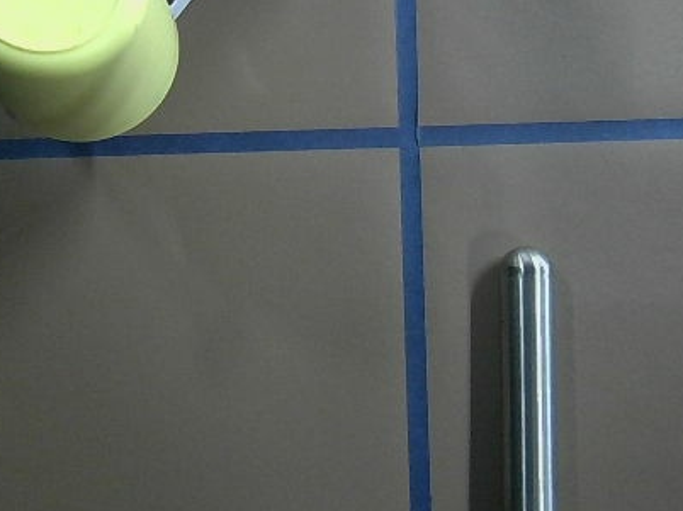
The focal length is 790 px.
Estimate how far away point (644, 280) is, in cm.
36.9
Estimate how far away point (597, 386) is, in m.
0.369
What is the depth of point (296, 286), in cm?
37.5
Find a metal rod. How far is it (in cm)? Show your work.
Location: (529, 325)
Edges: (505, 415), (553, 414)
Size in pixels = √((553 - 505)² + (415 - 414)²) = 48 px
Actual size ≈ 2.1 cm
Depth = focal length × actual size / size in pixels = 790 × 2.1 / 48 = 34.6 cm
